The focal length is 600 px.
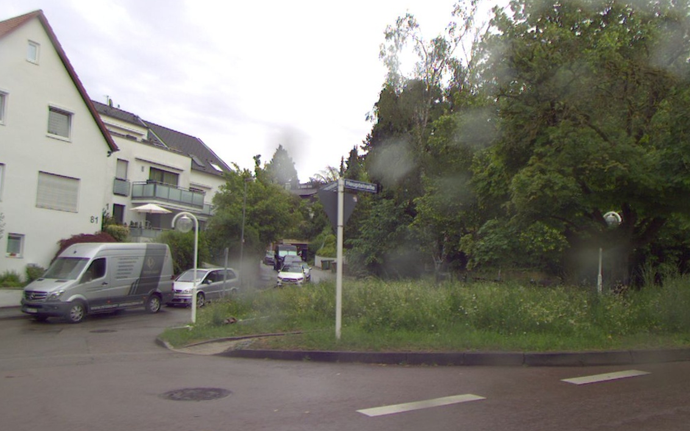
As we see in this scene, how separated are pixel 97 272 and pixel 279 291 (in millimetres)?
7271

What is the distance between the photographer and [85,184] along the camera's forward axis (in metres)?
26.4

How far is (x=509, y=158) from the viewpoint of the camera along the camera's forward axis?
1325cm

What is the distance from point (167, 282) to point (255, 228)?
15618 millimetres

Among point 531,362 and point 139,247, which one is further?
point 139,247

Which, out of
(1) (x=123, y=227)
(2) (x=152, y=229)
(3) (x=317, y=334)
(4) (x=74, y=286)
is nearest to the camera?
(3) (x=317, y=334)

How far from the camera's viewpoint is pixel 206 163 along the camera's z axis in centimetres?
5163

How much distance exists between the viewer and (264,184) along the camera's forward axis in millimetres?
40603

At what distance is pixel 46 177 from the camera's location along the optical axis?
24768 millimetres

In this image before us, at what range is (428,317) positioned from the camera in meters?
10.1

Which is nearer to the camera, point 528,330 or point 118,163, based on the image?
point 528,330

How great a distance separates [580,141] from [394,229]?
1648 centimetres

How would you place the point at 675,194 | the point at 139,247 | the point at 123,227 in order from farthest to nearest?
the point at 123,227 > the point at 139,247 > the point at 675,194

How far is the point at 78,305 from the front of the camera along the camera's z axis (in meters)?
19.3

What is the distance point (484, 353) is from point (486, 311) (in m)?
1.72

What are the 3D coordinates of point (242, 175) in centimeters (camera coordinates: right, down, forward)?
(-728, -269, 4222)

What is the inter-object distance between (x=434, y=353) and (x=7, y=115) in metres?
21.6

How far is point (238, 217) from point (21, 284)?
18.8 m

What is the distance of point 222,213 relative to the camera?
1469 inches

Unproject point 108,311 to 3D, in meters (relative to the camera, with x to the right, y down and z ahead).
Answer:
(-8.27, 3.20, 20.33)

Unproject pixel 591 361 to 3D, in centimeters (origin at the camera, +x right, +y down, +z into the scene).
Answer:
(333, 191, 831)

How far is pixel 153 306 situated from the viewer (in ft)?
74.0

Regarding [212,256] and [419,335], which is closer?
[419,335]
